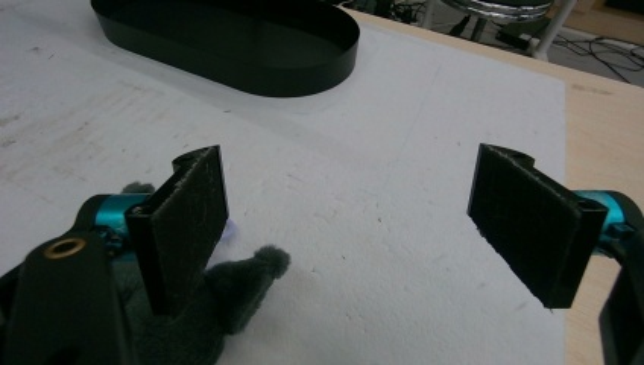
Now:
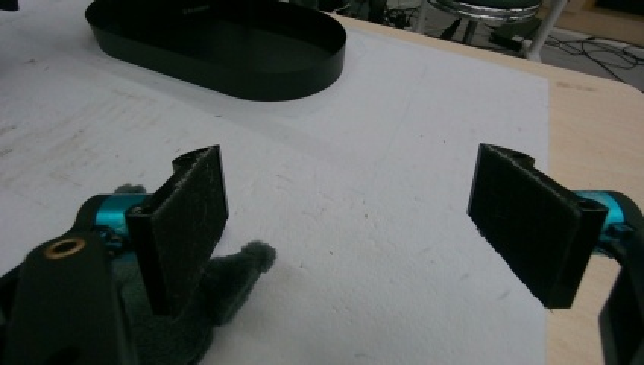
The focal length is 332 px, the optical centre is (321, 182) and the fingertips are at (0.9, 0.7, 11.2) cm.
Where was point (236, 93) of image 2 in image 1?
[245, 88]
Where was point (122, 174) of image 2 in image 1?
[128, 169]
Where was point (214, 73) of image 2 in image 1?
[224, 67]
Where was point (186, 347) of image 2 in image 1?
[197, 358]
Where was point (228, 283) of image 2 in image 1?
[241, 290]
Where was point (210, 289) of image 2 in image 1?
[222, 296]
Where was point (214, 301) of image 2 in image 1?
[227, 309]
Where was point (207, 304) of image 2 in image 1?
[219, 312]
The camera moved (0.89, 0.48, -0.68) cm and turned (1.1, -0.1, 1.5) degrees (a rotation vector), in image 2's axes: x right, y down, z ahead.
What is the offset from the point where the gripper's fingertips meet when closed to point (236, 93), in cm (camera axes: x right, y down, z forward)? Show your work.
Same point in image 1: (245, 88)
Lens distortion: small
Corrected for the turn = (245, 88) rotated by (-1.1, 0.1, -1.5) degrees = (244, 97)
Disparity in x = 244 - 236 = 8 px, too small to triangulate
Estimated depth ≈ 30.5 cm
Right of the camera = (x - centre x) · depth / focal length = (236 - 321) · 30.5 / 332 = -7.8 cm
Down from the camera = (y - centre y) · depth / focal length = (93 - 182) · 30.5 / 332 = -8.2 cm
Offset = (right, down, depth) - fingertips = (-7.8, -8.2, 30.5) - (0.9, 0.7, 11.2) = (-8.7, -8.9, 19.3) cm
Between the fingers? no
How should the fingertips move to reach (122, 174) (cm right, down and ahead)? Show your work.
Same point in image 1: (128, 169)
Lens distortion: small
Corrected for the turn = (128, 169) rotated by (-1.1, 0.1, -1.5) degrees = (129, 180)
Disparity in x = 129 - 122 = 7 px, too small to triangulate
Estimated depth ≈ 23.9 cm
Right of the camera ≈ -14.5 cm
Down from the camera ≈ -0.6 cm
Offset = (right, down, depth) - fingertips = (-14.5, -0.6, 23.9) - (0.9, 0.7, 11.2) = (-15.4, -1.3, 12.7) cm
Between the fingers? no
